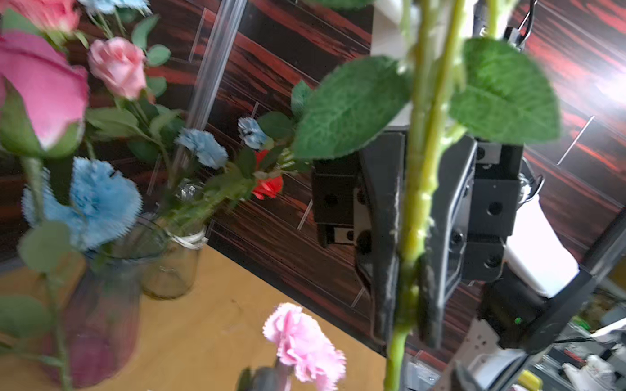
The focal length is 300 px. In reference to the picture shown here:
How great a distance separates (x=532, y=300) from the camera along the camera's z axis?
1.093 ft

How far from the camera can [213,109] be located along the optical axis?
0.823m

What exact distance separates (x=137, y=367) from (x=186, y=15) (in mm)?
607

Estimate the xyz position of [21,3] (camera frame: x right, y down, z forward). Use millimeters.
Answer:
(-297, -185, 370)

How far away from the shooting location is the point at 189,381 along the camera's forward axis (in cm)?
52.1

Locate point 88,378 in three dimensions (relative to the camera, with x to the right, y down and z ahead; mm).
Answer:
(-299, 234, 448)

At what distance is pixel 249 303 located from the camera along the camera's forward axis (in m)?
0.724

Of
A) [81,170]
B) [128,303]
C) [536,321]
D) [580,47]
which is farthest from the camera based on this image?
[580,47]

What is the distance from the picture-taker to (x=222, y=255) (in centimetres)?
82.3

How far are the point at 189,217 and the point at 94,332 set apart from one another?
17.7 cm

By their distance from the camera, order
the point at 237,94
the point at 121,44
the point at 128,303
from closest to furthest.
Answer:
the point at 121,44, the point at 128,303, the point at 237,94

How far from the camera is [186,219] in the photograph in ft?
1.547

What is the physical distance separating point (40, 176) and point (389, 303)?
0.201 m

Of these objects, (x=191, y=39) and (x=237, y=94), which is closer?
(x=191, y=39)

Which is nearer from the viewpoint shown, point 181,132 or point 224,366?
point 181,132

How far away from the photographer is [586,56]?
54.5cm

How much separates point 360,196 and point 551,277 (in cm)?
32.2

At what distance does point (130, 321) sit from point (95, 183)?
0.280m

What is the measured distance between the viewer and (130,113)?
0.402 metres

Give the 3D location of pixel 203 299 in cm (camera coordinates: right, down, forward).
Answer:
(-22.7, 21.1, 68.0)

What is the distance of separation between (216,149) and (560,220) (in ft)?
2.405

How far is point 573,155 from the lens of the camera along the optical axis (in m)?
0.587

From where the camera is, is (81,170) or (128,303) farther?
(128,303)
